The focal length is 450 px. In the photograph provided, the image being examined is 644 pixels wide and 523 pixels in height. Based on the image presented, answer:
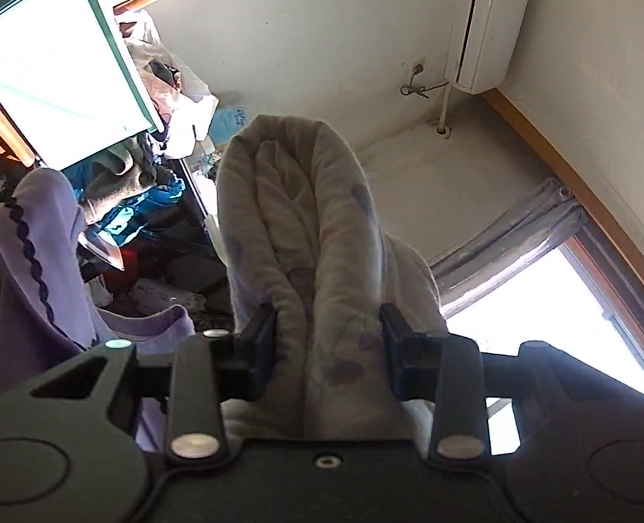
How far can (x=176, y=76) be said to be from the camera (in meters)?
1.180

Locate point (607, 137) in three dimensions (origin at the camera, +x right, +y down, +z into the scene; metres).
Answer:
(1.445, -0.587, 1.875)

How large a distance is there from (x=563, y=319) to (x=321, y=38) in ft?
5.949

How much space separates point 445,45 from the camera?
201.3cm

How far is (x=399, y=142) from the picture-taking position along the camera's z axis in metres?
2.501

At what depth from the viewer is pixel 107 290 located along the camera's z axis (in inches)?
65.90

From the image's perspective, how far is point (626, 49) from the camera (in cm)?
147.5

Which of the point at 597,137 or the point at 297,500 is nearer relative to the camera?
the point at 297,500

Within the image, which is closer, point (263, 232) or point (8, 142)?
point (263, 232)

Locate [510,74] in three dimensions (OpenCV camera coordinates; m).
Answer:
(1.078, -1.042, 2.240)

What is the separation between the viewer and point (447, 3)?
1755 mm

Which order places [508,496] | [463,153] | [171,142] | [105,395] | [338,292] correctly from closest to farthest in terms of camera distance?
1. [508,496]
2. [105,395]
3. [338,292]
4. [171,142]
5. [463,153]

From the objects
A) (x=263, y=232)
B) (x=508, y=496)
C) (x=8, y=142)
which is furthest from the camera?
(x=8, y=142)

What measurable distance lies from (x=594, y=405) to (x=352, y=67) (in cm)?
199.1

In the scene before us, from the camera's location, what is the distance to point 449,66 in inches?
84.07

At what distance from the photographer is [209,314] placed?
195.4 cm

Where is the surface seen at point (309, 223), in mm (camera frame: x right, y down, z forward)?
(-5, -13, 156)

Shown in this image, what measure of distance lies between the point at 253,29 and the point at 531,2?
1.416 metres

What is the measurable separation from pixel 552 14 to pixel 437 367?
2284mm

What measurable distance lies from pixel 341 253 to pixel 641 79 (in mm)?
2096

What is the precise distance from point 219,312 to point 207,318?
0.433 ft

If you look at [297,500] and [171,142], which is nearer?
[297,500]

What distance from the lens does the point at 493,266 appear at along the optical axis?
200.5 centimetres
